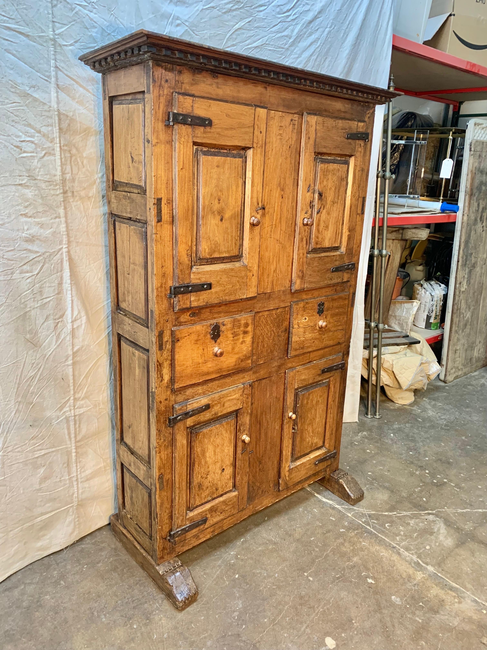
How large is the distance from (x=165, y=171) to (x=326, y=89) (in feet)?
2.18

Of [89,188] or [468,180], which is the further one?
[468,180]

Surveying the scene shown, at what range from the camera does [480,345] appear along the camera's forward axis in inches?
142

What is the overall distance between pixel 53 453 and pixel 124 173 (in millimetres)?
986

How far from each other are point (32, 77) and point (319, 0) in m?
1.23

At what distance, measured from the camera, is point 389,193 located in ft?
9.87

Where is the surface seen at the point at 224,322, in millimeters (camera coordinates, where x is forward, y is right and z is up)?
(1574, -59, 8)

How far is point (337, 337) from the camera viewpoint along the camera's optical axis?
2002mm

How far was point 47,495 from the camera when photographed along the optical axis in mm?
1765

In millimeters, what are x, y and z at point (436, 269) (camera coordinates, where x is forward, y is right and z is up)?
(3750, 1446, 412)

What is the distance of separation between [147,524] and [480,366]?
9.45ft

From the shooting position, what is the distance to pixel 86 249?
5.49 ft

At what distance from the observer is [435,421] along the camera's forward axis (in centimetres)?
288

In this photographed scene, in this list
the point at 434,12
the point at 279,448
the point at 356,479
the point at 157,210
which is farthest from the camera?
the point at 434,12

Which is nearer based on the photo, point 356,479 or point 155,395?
point 155,395

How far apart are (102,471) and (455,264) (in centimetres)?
252

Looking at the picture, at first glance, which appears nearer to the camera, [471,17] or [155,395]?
[155,395]

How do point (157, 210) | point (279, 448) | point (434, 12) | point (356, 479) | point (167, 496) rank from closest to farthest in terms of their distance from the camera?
point (157, 210) → point (167, 496) → point (279, 448) → point (356, 479) → point (434, 12)

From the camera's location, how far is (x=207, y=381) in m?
1.60

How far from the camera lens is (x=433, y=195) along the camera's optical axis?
330 cm

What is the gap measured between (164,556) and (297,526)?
59cm

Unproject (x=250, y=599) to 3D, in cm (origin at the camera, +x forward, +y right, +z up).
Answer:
(165, 2, -90)

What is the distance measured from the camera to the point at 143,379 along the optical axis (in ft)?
5.12
